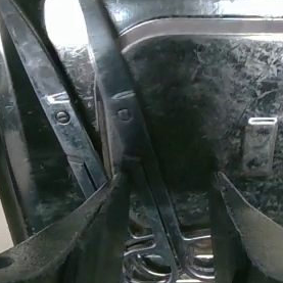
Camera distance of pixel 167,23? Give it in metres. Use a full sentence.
Pixel 167,23 appears at a camera distance of 0.119m.
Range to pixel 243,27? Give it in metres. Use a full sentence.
Pixel 243,27 sits 0.117m from the camera.
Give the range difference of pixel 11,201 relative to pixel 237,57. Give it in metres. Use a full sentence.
The front-to-back separation from pixel 237,57 back to pixel 11,201 is 0.038m.
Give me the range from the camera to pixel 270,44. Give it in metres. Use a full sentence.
The scene depth at pixel 270,44 is 0.119m.
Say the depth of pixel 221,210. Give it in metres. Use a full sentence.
In camera coordinates, pixel 221,210 has a depth of 0.110m.
